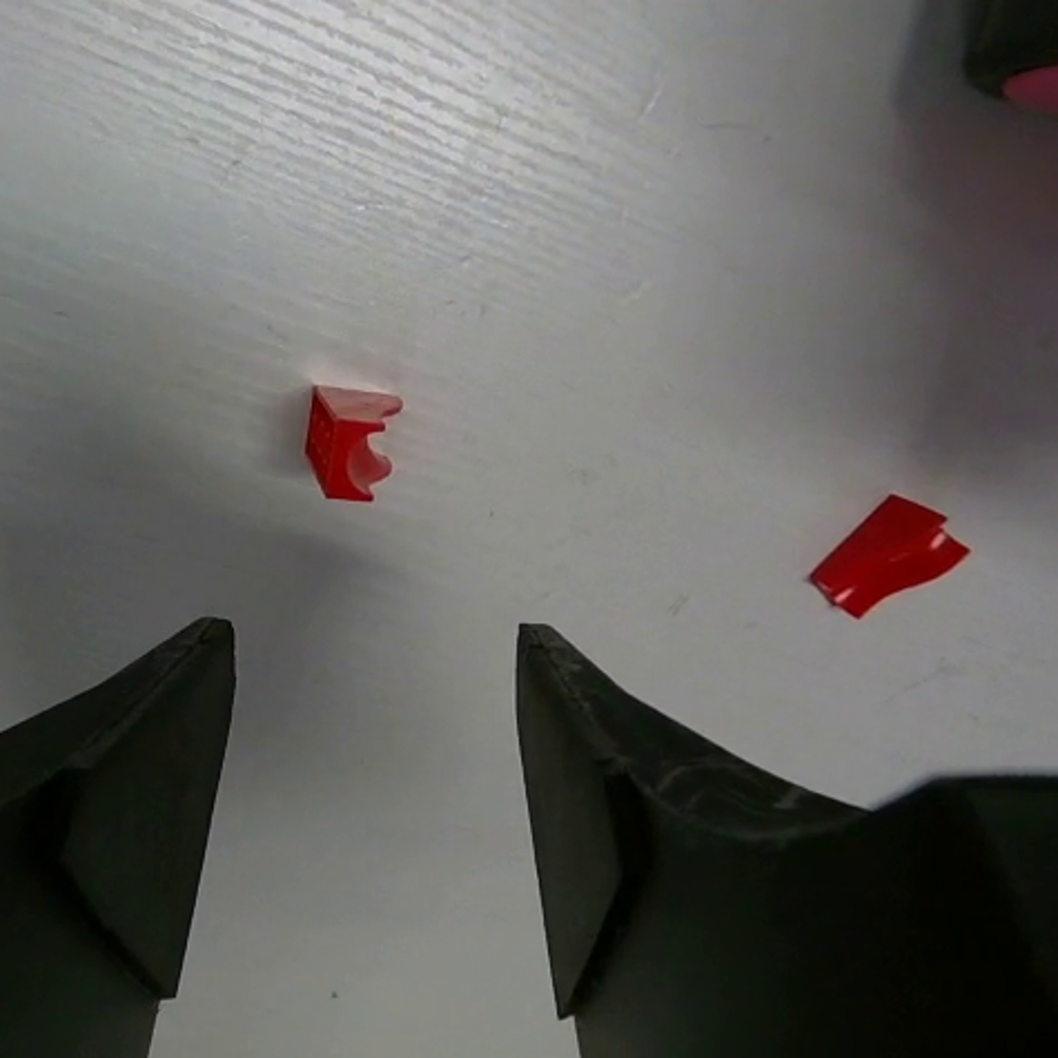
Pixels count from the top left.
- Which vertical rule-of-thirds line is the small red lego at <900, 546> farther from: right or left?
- Left
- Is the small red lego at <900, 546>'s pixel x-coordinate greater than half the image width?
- Yes
